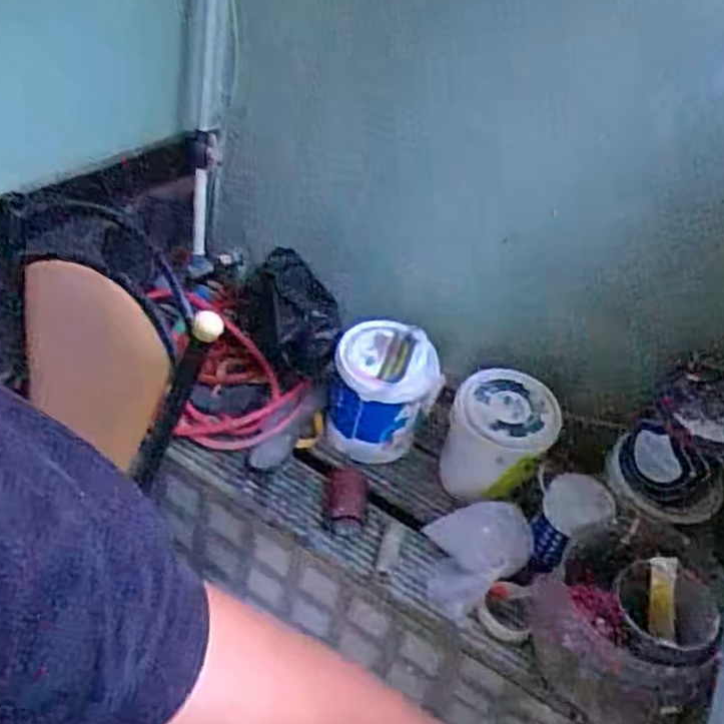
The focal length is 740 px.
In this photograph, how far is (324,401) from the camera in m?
1.28

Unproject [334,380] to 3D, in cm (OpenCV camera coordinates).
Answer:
(-4.7, 3.1, 130.1)

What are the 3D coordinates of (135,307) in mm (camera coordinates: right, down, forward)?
(-326, -78, 1075)

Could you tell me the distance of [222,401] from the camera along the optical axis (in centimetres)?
134.6

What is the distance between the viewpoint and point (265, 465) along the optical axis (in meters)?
1.28

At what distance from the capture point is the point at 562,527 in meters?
1.17

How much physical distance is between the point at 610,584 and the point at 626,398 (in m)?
0.29

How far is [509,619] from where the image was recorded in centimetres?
112.0

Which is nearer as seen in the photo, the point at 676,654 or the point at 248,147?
the point at 676,654

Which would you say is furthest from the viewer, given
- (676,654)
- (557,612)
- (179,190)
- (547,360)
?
(179,190)

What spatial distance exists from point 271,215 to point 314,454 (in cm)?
47.0

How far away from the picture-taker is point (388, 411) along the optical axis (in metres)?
1.24

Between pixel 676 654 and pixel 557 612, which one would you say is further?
pixel 557 612

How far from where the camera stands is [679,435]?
108.9 centimetres

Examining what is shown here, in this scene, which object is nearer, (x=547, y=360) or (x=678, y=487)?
(x=678, y=487)

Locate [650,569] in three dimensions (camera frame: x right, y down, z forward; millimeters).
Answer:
(402, 289, 1034)

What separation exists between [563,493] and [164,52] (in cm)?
98.1

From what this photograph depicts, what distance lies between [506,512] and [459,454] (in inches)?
4.74

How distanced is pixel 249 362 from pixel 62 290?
0.37 meters

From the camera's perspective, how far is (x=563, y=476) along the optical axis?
1.19 m

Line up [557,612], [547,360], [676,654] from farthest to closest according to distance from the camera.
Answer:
1. [547,360]
2. [557,612]
3. [676,654]

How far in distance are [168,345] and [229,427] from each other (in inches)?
10.42

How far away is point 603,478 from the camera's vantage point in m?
1.16
